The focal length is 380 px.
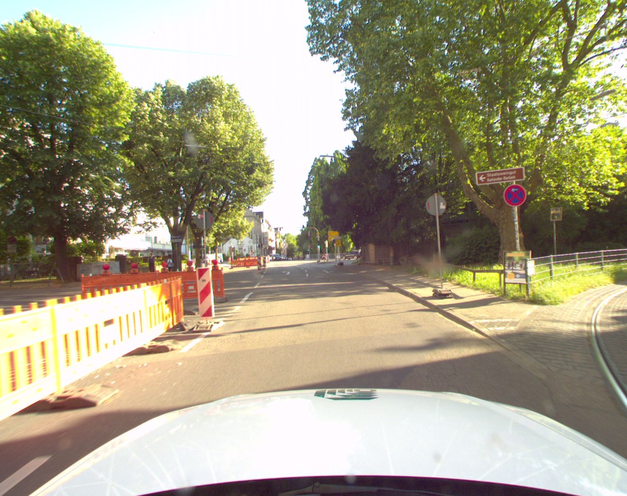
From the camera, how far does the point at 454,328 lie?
21.3 ft

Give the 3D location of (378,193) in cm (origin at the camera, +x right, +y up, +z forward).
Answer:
(477, 381, 2672)

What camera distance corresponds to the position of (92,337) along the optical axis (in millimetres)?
5110

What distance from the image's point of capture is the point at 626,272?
14.1 m

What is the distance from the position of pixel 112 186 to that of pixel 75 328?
909 inches

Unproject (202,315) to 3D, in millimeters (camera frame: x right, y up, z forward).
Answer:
(-2800, -1713, 10024)

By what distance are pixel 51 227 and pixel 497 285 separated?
22.0 metres

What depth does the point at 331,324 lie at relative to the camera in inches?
301

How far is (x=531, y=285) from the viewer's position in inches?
373

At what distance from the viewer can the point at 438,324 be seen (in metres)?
6.92

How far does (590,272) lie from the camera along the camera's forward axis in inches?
516

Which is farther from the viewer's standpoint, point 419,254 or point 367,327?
point 419,254

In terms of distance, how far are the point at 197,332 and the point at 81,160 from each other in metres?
17.6

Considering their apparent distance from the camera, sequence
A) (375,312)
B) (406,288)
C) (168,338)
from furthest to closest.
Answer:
(406,288) → (375,312) → (168,338)

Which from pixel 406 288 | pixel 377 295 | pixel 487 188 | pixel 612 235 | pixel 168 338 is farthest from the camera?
pixel 612 235

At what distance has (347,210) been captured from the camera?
102 feet

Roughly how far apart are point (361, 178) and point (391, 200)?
8.89 feet

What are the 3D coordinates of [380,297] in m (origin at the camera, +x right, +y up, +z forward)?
(2.11, -1.49, 11.57)

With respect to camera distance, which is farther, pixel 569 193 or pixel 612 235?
pixel 612 235

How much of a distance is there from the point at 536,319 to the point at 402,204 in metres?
24.6

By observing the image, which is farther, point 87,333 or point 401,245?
point 401,245

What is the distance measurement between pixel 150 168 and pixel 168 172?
6.52m

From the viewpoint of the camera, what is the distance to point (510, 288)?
1042cm
